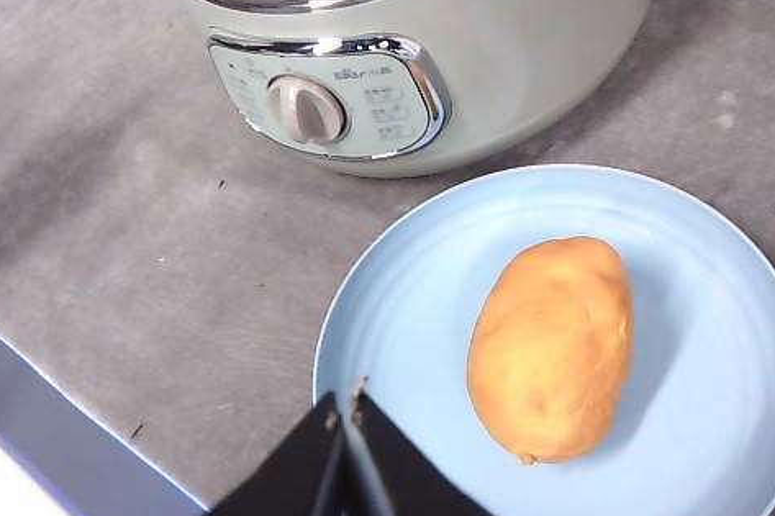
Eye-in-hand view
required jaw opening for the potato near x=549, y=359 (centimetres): 6
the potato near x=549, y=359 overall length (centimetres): 9
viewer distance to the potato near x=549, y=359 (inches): 11
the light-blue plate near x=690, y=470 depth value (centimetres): 29
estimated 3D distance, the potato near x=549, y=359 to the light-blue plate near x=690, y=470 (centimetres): 7
